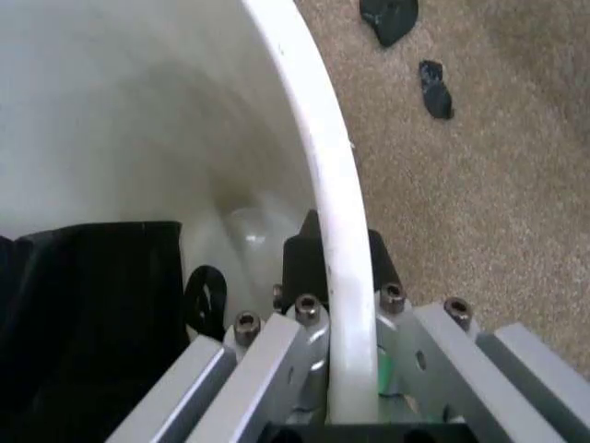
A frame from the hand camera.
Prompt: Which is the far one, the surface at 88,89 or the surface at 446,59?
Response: The surface at 446,59

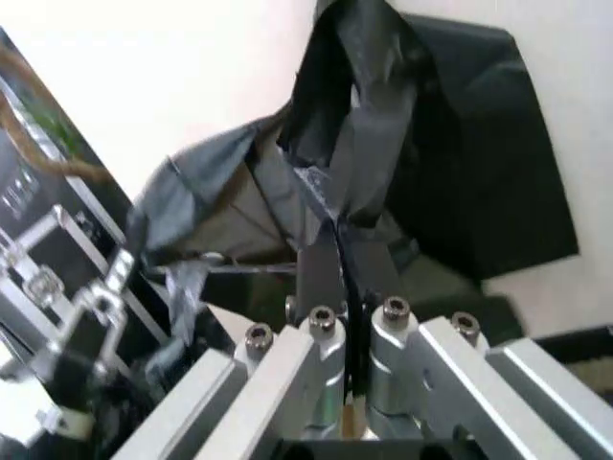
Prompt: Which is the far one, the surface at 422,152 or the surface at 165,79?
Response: The surface at 165,79

